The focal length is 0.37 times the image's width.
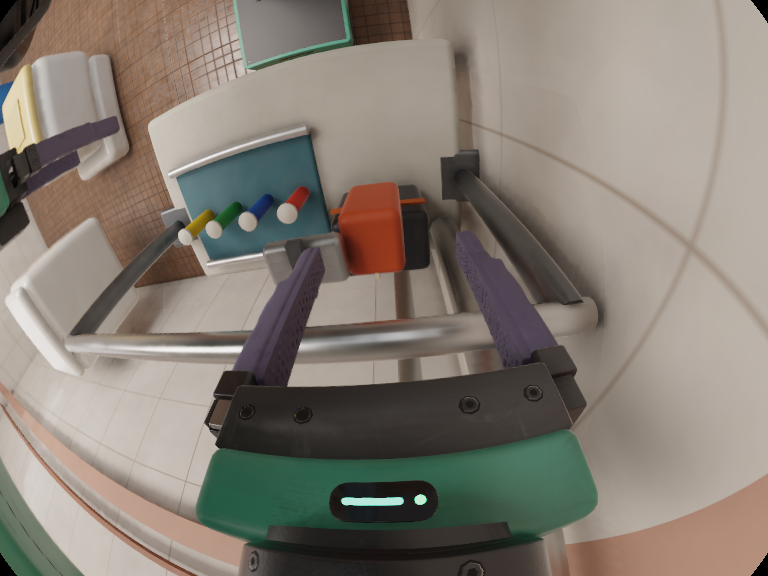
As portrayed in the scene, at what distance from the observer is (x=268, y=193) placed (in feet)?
1.514

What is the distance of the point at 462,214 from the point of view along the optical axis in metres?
0.633

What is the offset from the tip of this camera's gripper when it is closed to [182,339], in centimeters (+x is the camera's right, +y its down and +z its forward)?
(-17.5, 6.6, 2.9)

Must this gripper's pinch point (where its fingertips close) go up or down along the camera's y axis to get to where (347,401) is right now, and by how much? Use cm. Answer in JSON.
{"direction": "down", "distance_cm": 4.8}

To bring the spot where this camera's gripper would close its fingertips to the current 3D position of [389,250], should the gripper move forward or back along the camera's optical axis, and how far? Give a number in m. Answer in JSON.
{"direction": "forward", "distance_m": 0.102}

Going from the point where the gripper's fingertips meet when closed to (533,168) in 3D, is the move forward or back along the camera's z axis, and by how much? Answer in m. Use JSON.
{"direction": "forward", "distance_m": 0.089}

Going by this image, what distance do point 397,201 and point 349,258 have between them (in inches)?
2.93

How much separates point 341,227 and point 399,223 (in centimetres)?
5.4

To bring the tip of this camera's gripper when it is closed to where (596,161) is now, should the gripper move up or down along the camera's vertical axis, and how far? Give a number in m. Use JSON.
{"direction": "up", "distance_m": 0.072}

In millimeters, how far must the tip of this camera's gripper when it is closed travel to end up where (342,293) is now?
1088

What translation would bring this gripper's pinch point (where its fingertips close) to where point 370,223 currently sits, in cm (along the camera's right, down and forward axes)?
(-1.5, -3.7, 8.5)

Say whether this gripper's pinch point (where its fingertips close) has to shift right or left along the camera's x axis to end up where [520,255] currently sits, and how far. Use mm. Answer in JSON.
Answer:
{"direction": "right", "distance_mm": 122}

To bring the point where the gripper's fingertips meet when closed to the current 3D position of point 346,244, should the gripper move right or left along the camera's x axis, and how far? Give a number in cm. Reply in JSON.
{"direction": "left", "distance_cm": 3.9}

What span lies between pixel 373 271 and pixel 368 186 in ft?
0.338

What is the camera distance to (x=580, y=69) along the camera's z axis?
5.08 inches

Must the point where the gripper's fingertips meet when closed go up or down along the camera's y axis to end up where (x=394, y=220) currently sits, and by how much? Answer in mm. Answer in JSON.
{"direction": "up", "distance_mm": 39}

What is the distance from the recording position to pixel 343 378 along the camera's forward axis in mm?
882

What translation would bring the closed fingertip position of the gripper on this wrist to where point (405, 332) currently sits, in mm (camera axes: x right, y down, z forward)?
(11, 51, 12)

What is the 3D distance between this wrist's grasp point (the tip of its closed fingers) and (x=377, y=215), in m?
0.093

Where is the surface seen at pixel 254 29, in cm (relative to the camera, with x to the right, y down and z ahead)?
(-45.2, -90.1, 60.8)
